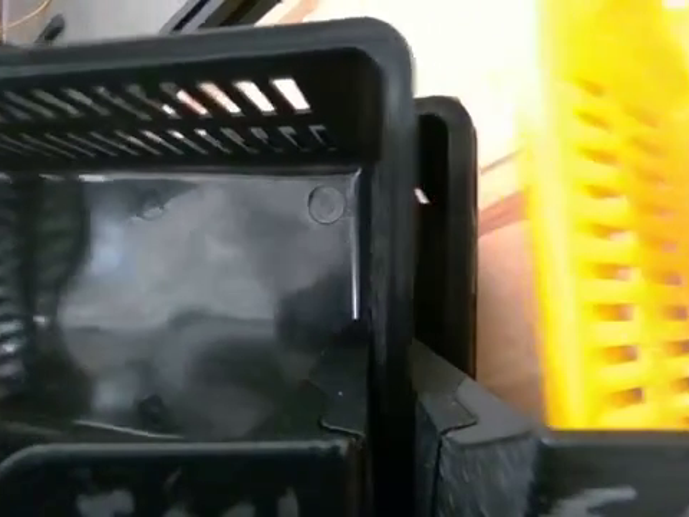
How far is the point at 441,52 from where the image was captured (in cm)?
16.3

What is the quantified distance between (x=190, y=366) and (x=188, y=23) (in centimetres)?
17.3

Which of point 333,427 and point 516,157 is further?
point 516,157

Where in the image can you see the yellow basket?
[636, 230]

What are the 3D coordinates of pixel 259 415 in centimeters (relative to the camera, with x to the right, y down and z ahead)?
(-2.9, 5.4, 15.8)

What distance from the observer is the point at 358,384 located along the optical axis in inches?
2.83

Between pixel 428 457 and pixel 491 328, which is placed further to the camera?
pixel 491 328

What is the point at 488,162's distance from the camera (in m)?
0.148

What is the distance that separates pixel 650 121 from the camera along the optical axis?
0.386ft

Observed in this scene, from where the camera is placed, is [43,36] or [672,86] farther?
[43,36]

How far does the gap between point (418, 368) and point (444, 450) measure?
0.84 inches

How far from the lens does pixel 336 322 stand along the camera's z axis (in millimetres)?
151

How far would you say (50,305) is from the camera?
0.178 meters

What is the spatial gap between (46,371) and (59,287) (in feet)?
0.112

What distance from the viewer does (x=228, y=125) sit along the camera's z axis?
0.124 metres

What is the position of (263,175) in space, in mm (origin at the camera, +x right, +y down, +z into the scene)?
(-27, -27, 153)

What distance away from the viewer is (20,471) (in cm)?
3.4

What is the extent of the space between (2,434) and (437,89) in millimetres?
214
